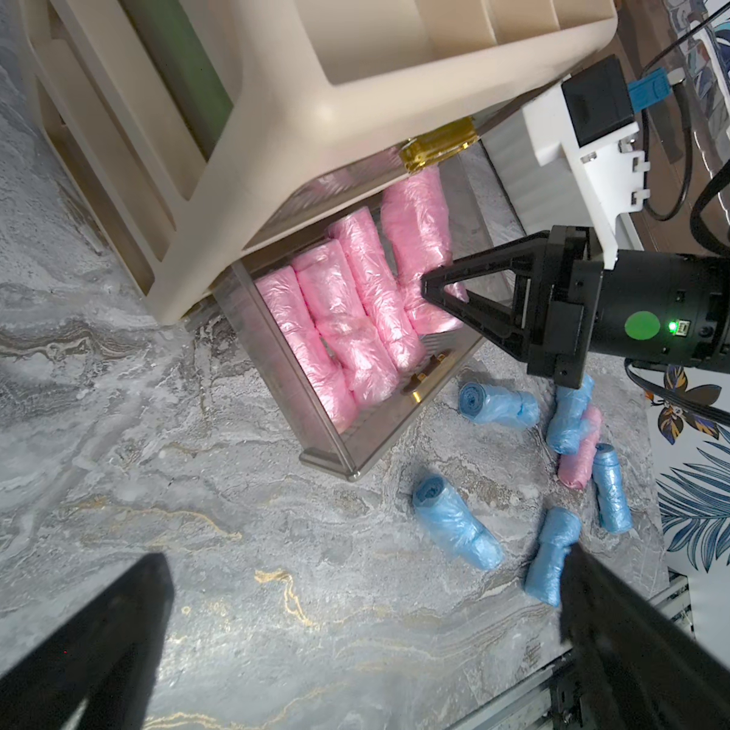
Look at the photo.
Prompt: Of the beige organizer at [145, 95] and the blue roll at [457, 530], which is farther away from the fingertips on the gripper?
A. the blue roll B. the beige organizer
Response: A

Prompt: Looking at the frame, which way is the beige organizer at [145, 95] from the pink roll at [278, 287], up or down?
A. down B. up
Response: B

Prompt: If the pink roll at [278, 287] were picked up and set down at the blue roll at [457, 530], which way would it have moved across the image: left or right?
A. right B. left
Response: A

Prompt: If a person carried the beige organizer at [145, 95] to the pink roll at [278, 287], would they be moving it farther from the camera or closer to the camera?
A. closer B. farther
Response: B

